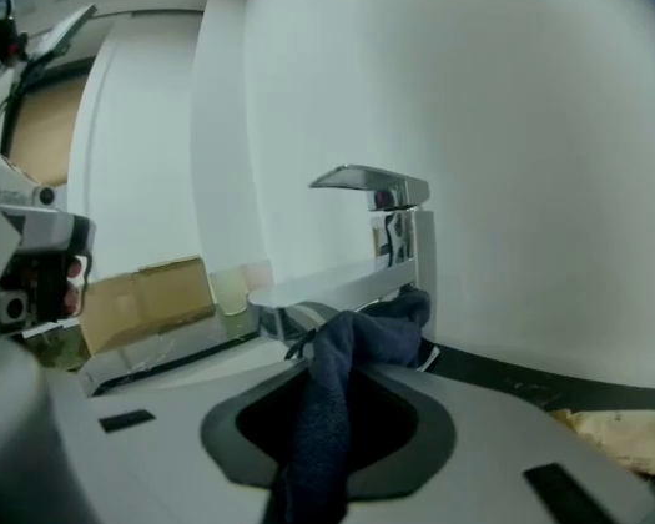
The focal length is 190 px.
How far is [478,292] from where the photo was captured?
164mm

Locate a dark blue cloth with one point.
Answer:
(342, 383)

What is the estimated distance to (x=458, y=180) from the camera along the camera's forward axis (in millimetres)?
159

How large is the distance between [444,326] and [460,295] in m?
0.046

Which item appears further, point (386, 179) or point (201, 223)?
point (201, 223)

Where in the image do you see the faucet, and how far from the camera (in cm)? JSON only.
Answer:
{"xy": [401, 233], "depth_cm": 13.7}

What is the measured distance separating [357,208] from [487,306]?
0.210 m

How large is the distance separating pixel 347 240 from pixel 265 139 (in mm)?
417

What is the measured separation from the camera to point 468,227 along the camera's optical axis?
16.2cm

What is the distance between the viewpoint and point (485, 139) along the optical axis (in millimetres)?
126

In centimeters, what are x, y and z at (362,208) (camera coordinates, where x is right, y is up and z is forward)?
(5.1, 7.8, 26.7)

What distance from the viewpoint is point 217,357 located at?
24.8 cm

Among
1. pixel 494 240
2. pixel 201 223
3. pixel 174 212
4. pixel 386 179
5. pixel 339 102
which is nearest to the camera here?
pixel 386 179

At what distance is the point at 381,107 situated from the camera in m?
0.202

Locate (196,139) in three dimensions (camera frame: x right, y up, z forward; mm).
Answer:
(-423, 402, 478)

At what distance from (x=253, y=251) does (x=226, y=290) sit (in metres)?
0.244

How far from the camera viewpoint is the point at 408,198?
125 mm

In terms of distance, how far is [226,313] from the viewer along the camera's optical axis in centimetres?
38.9

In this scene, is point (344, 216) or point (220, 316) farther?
point (220, 316)
